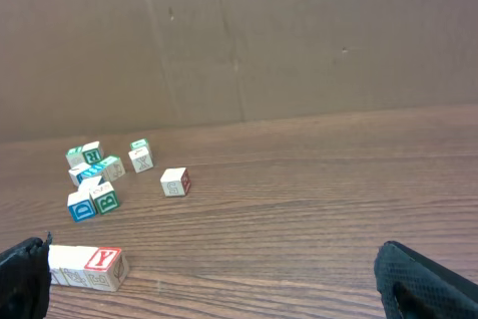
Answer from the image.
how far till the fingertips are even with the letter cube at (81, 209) Only counting the approach direction, the letter cube at (81, 209) is forward of the fingertip plane by 299 millimetres.
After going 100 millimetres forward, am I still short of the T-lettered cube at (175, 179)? Yes
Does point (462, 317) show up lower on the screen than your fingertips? Yes.
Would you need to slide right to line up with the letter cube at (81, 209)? No
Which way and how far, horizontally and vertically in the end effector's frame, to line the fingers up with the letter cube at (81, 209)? The sideways and vertical offset from the gripper's axis to the letter cube at (81, 209) is 198 millimetres left and 210 millimetres down.
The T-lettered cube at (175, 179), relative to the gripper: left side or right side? The T-lettered cube at (175, 179) is positioned to the gripper's left.
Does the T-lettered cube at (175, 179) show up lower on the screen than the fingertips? No.
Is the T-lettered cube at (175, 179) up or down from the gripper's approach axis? In the gripper's own frame, pointing straight at the T-lettered cube at (175, 179) requires the gripper to move down.
